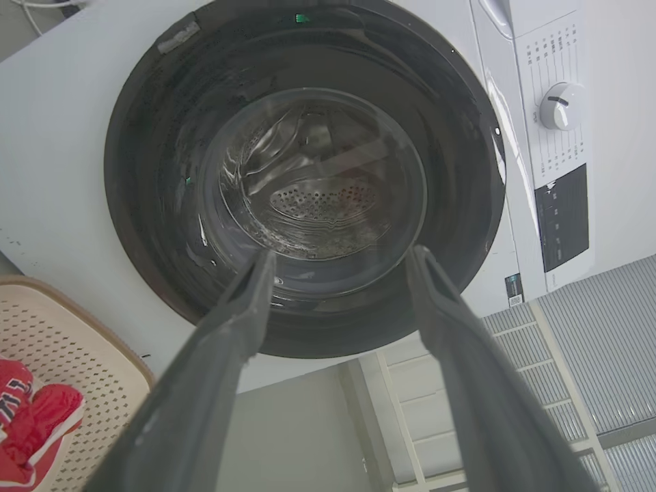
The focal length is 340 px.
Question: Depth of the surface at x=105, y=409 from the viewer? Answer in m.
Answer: 0.510

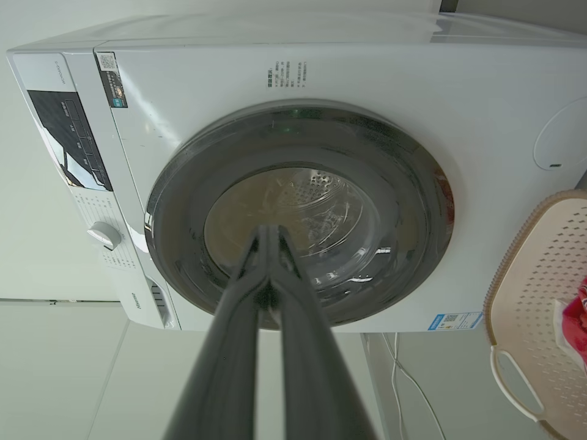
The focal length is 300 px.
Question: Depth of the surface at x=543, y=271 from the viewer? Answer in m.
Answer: 0.496

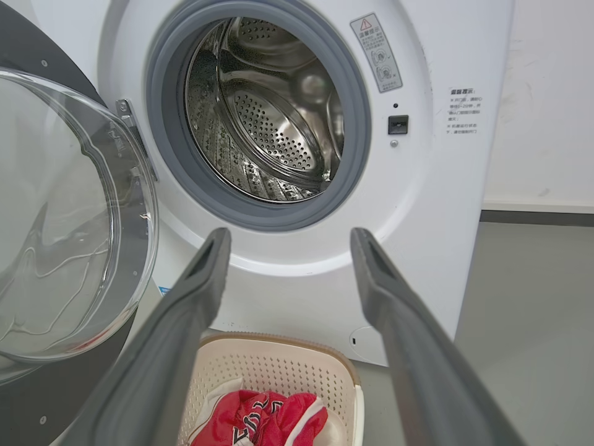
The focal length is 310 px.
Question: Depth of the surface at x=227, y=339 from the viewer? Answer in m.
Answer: 0.540

